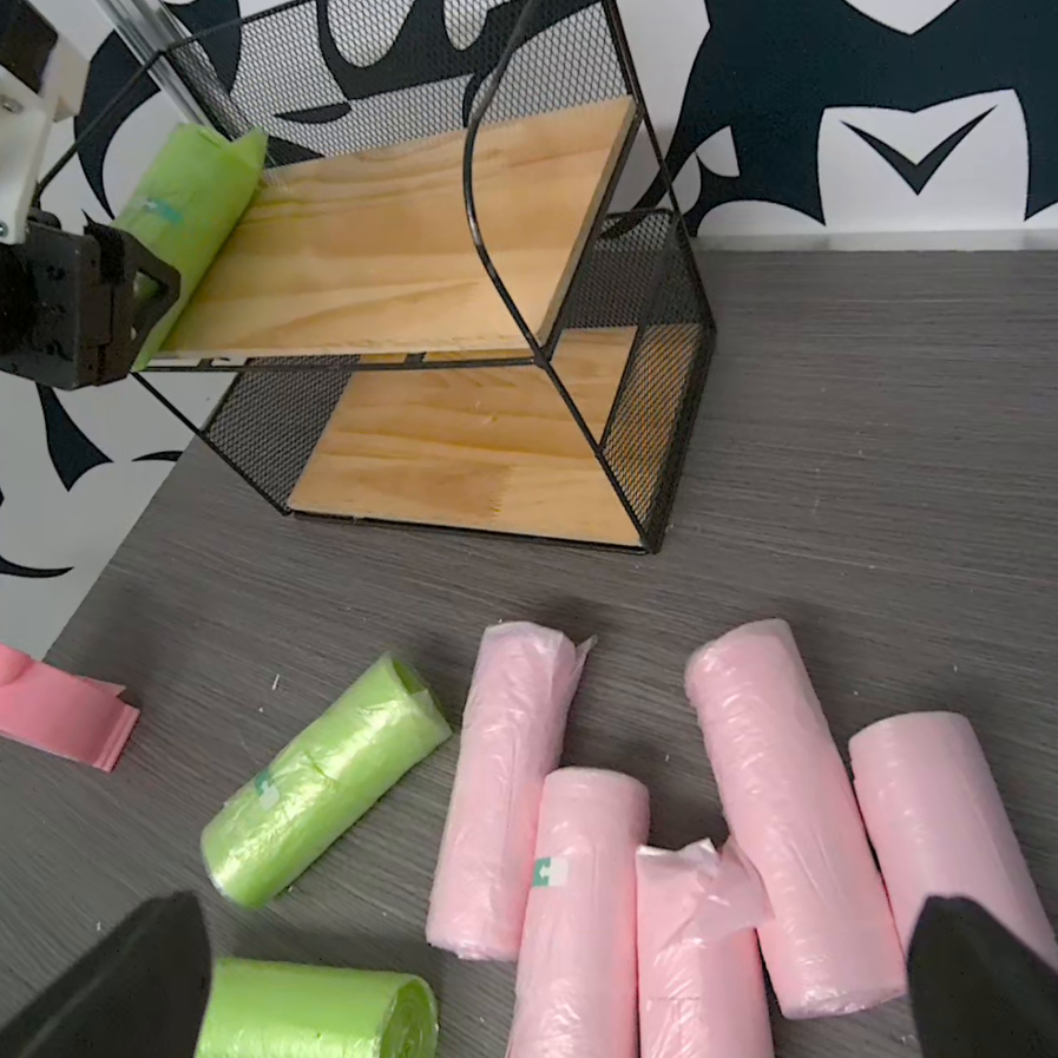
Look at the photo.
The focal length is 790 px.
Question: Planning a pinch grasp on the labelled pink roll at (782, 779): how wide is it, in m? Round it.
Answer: 0.05 meters

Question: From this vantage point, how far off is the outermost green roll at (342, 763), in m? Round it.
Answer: 0.41 meters

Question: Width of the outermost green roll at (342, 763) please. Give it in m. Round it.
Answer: 0.05 meters

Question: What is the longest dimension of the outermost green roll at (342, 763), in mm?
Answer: 139 millimeters

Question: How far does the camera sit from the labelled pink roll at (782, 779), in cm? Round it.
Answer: 32 centimeters

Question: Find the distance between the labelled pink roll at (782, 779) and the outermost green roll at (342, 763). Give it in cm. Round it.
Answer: 22 centimeters

